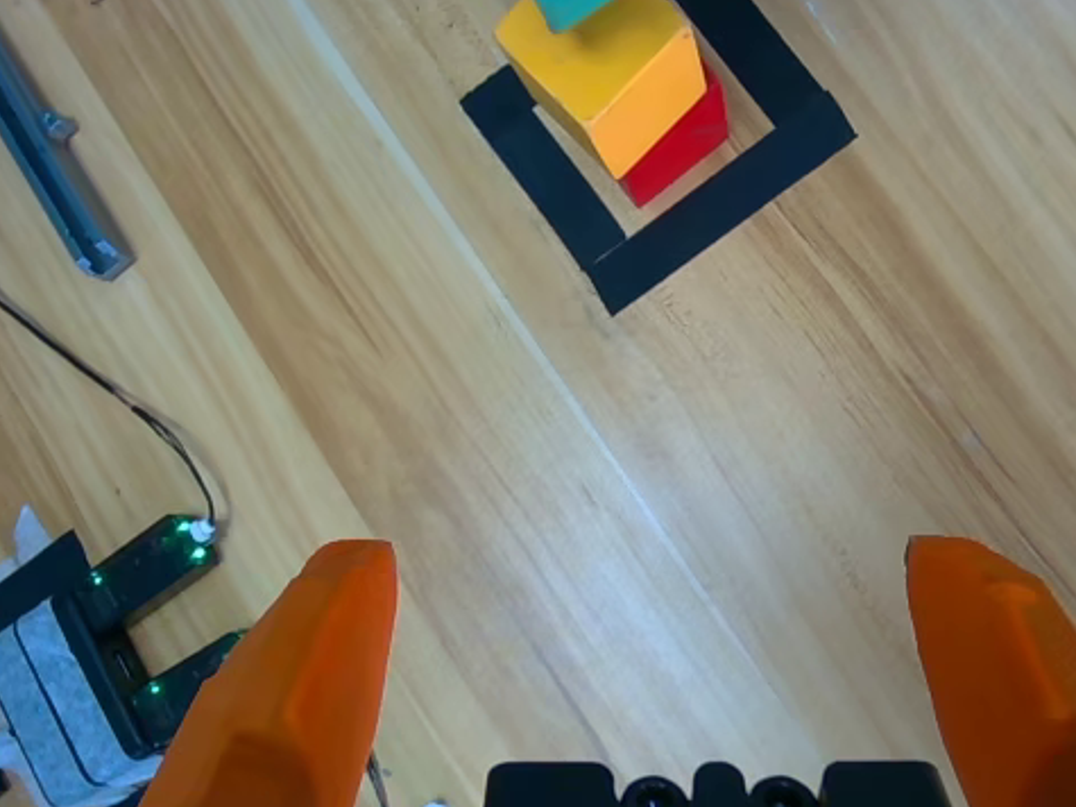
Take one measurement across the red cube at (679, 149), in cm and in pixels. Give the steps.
True size ~ 4.6 cm
Endpoints: (638, 205), (722, 92)
Apparent size = sqrt((722 - 638)**2 + (205 - 92)**2) = 141 px
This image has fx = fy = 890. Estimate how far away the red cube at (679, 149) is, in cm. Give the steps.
Depth = focal length * true size / apparent size = 890 * 4.6 / 141 = 29.0 cm
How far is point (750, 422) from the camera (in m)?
0.303
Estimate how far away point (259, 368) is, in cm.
34.2
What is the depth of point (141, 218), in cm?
35.4
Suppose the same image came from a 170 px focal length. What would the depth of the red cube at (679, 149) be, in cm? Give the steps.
Depth = focal length * true size / apparent size = 170 * 4.6 / 141 = 5.5 cm
